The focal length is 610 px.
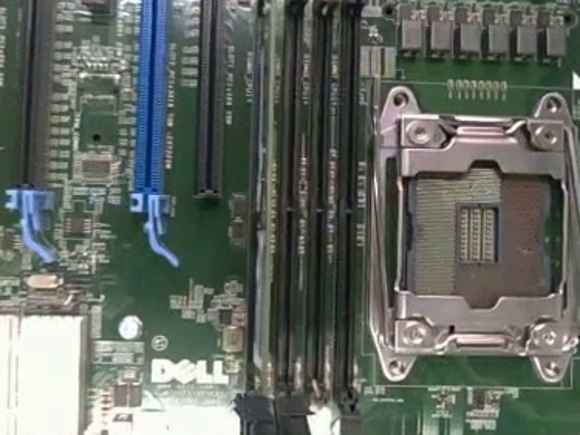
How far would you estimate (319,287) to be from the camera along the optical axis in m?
0.214

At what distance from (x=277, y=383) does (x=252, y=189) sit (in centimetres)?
6.7

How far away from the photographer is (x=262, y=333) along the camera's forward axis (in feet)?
0.696

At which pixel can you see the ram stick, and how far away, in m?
[260,183], 0.212 m

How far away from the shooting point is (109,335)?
0.209 m

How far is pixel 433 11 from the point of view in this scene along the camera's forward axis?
221mm

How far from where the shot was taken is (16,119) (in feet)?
0.673

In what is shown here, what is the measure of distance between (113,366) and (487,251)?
13.7 centimetres

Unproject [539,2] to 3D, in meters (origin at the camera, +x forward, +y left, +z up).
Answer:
(0.226, -0.091, 0.079)

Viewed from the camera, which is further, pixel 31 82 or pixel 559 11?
pixel 559 11

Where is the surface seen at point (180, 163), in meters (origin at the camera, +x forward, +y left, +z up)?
(0.212, 0.039, 0.019)

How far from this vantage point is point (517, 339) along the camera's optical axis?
0.723 feet

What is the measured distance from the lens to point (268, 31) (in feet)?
0.691

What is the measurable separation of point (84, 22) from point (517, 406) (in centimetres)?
20.5

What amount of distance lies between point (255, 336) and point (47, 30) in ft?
0.426

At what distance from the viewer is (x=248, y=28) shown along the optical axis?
0.700 feet
